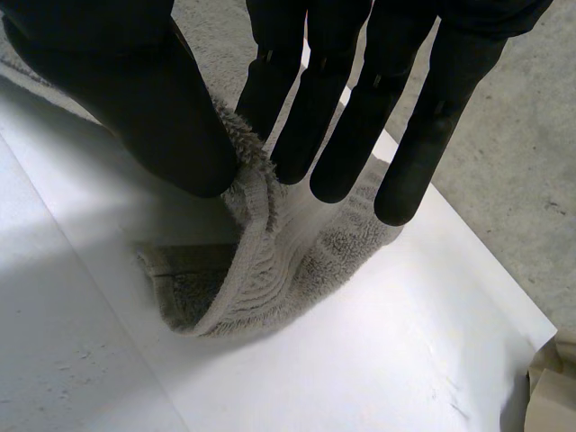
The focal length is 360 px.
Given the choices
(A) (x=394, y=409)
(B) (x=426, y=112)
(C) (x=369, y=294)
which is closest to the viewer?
(B) (x=426, y=112)

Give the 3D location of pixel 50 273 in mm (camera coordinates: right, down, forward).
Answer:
(-85, 22, 127)

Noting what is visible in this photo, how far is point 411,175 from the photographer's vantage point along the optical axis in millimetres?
119

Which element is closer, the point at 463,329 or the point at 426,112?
the point at 426,112

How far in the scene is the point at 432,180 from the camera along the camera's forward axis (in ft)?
1.90

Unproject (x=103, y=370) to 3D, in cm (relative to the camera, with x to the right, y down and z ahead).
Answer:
(-6.2, 5.4, 12.0)

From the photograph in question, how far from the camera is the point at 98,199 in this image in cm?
15.6

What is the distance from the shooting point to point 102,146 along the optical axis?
17.5 centimetres

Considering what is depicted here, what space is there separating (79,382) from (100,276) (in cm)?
3.9

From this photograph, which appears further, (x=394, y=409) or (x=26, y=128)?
(x=394, y=409)

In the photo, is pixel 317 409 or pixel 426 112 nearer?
pixel 426 112

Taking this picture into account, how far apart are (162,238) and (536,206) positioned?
549mm

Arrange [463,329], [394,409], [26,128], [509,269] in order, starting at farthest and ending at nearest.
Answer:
[509,269], [463,329], [394,409], [26,128]

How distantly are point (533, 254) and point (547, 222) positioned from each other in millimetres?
52

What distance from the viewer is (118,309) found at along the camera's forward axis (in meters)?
0.13

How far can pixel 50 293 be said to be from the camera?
0.12 m

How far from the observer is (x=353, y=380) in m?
0.19

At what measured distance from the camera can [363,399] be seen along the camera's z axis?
0.618 feet

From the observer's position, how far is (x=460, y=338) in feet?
0.97

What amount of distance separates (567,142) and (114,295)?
57.8cm

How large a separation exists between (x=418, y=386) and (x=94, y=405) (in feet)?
0.62

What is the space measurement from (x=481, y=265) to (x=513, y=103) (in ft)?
0.77

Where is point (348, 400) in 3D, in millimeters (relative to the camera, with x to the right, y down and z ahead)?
(33, 96, 182)
